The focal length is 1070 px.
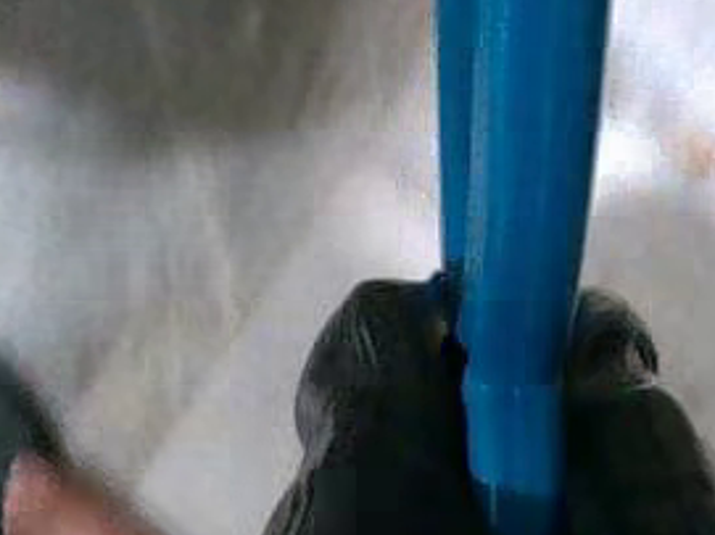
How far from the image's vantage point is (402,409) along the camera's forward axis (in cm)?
7.4

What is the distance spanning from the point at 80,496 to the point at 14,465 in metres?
0.060

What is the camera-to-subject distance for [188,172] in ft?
2.355

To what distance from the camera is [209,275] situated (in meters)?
0.735

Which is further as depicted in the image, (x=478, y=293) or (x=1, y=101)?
(x=1, y=101)

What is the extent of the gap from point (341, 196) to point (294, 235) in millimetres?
43

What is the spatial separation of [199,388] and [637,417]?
27.79 inches

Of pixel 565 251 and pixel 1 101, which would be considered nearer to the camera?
pixel 565 251

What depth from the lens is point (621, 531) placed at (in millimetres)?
65

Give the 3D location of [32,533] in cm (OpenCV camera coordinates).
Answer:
(-21.6, 17.8, 71.4)

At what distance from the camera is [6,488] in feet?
2.459

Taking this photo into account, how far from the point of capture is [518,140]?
66 millimetres

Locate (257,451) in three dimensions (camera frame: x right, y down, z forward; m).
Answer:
(-0.071, 0.132, 0.760)

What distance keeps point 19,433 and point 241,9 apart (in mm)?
329

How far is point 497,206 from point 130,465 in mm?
757

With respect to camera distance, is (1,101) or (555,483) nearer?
(555,483)

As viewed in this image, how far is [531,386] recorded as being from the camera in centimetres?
7.2

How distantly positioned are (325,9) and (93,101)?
0.167 metres

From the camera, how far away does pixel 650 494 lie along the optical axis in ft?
0.218

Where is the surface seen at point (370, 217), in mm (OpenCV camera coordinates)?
(9, -32, 700)

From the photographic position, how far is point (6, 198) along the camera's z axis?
0.748 metres
